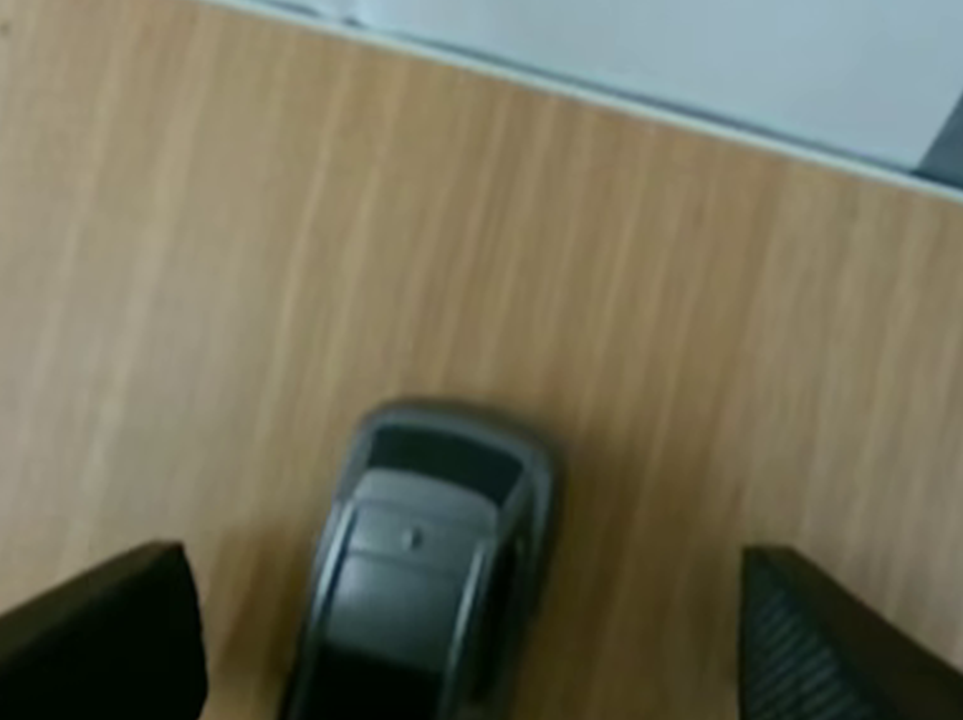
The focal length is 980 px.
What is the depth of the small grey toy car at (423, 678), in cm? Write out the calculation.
Actual size ≈ 2.3 cm
Opposite edges: (298, 647), (507, 700)
Apparent size = √((507 - 298)² + (700 - 647)²) = 216 px
Distance = focal length · actual size / apparent size = 980 · 2.3 / 216 = 10.4 cm
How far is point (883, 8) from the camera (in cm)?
10.6
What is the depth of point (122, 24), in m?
0.120
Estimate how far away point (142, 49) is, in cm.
12.0
